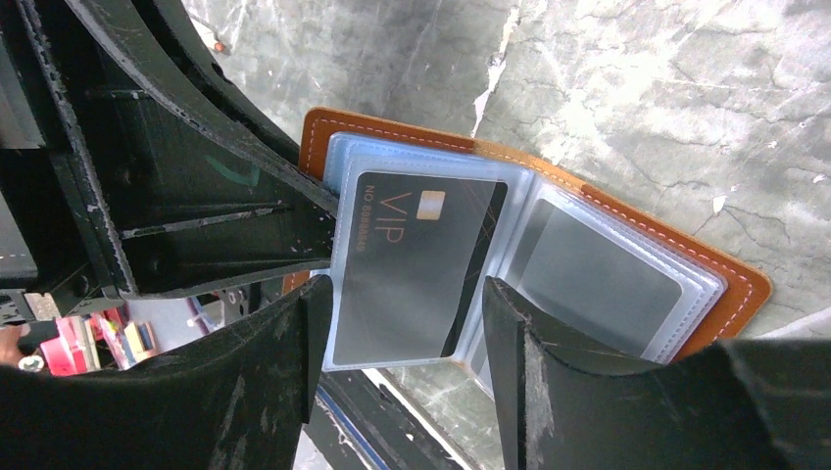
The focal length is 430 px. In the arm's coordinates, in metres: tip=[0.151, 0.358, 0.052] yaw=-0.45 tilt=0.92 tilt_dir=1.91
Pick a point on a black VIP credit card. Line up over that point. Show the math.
Black VIP credit card: at (425, 217)
Where the gripper would land: (428, 277)
Error right in the image ≈ 0.003 m
Error up in the image ≈ 0.024 m
Image right, in the arm's axes = (cos(yaw), sin(yaw)) = (cos(-0.45), sin(-0.45)) = (0.900, -0.435)
Image up, in the arm's axes = (-sin(yaw), cos(yaw)) = (0.435, 0.900)
Move = error right × image right + error up × image up = 0.003 × (0.900, -0.435) + 0.024 × (0.435, 0.900) = (0.013, 0.020) m
New position = tip + move = (0.151, 0.358) + (0.013, 0.020) = (0.164, 0.378) m
Length of the move = √(0.013² + 0.020²) = 0.024 m
Lined up before moving (within 0.02 m)? 0.024 ≥ 0.02, so no
